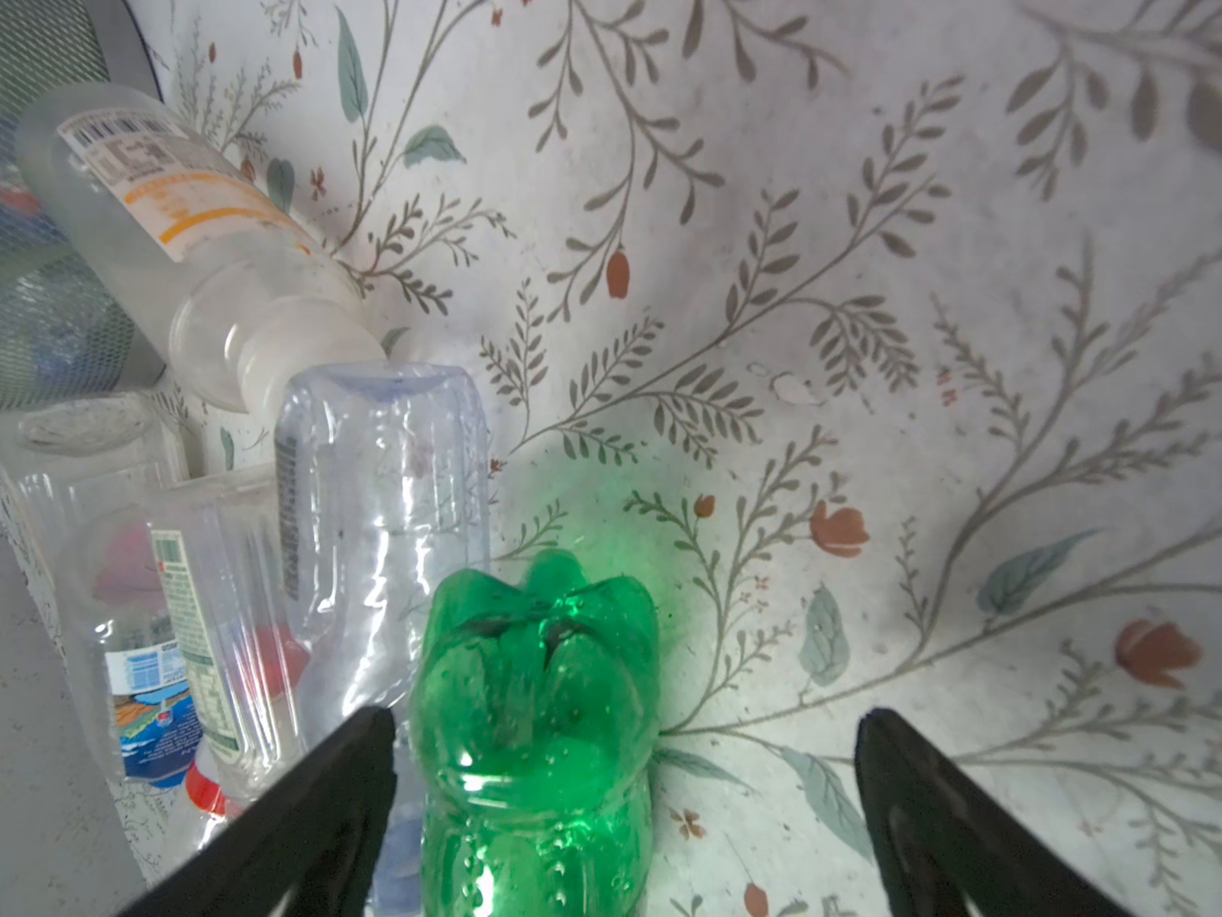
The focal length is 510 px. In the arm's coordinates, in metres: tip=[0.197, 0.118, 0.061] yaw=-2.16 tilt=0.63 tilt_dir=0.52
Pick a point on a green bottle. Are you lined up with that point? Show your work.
Green bottle: pixel (535, 658)
Going straight down, the gripper lands at: (725, 616)
Offset right in the image ≈ -0.027 m
Offset up in the image ≈ 0.004 m
Image right, in the arm's axes = (cos(yaw), sin(yaw)) = (cos(-2.16), sin(-2.16)) = (-0.556, -0.831)
Image up, in the arm's axes = (-sin(yaw), cos(yaw)) = (0.831, -0.556)
Move = offset right × image right + offset up × image up = -0.027 × (-0.556, -0.831) + 0.004 × (0.831, -0.556) = (0.018, 0.020) m
New position = tip + move = (0.197, 0.118) + (0.018, 0.020) = (0.215, 0.138) m
Length of the move = √(0.018² + 0.020²) = 0.027 m
Lined up (within 0.02 m)? 0.027 ≥ 0.02, so no
